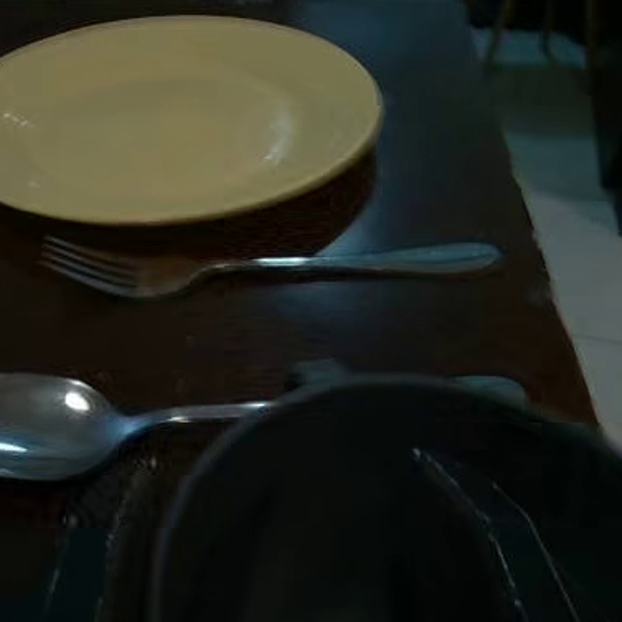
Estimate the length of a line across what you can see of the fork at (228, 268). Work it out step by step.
True span ≈ 16.1 cm
Endpoints: (48, 266), (473, 273)
Apparent span = sqrt((473 - 48)^2 + (273 - 266)^2) = 425 px
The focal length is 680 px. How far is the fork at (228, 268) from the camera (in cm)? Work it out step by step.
Distance = focal length * true span / apparent span = 680 * 16.1 / 425 = 25.8 cm
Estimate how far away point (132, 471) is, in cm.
10.5
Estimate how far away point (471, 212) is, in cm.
27.9
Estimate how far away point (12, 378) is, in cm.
20.5
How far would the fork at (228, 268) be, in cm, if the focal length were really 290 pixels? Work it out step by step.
Distance = focal length * true span / apparent span = 290 * 16.1 / 425 = 11.0 cm
